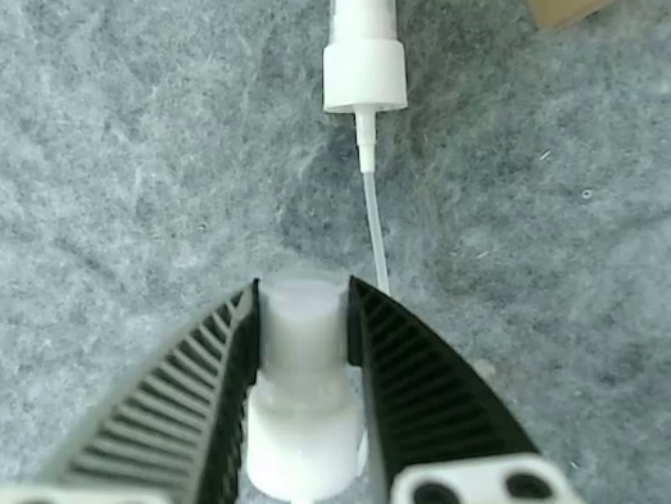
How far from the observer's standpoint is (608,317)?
0.166 metres

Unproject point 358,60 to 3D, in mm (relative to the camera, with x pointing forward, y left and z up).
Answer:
(141, -6, 47)

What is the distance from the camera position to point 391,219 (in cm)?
16.5

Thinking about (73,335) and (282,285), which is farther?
(73,335)

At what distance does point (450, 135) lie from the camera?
0.160m

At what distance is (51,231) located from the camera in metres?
0.173

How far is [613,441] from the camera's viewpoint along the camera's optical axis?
17.3 centimetres

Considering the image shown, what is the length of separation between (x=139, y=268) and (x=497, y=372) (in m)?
0.111

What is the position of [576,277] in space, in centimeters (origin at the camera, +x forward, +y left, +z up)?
(16.5, -6.9, -0.7)

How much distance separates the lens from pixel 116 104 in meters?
0.165

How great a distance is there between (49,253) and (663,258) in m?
0.178

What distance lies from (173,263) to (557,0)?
125 millimetres

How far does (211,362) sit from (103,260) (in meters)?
0.084

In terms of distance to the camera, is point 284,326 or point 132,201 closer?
point 284,326

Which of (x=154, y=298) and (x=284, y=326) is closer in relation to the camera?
(x=284, y=326)

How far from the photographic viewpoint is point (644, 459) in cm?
17.4

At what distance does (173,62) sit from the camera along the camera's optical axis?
6.36 inches

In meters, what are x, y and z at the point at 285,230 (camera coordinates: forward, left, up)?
(0.168, 0.015, 0.006)

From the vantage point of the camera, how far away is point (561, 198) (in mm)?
161

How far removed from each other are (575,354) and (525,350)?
0.014 metres

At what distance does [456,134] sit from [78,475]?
0.402ft
